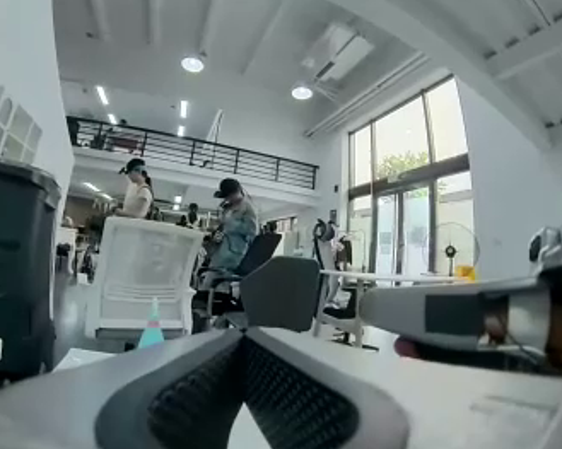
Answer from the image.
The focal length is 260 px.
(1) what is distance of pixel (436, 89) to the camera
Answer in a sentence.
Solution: The scene depth at pixel (436, 89) is 4.33 meters.
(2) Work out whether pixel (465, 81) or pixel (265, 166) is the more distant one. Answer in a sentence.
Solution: When pixel (465, 81) and pixel (265, 166) are compared by camera distance, the farther is pixel (265, 166).
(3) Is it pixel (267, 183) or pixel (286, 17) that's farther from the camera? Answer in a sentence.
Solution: Of pixel (267, 183) and pixel (286, 17), the more remote from the camera is pixel (267, 183).
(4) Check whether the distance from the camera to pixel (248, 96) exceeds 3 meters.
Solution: Yes
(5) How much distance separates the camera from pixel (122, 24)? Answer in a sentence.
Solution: From the viewpoint of this photo, pixel (122, 24) is 4.22 meters away.
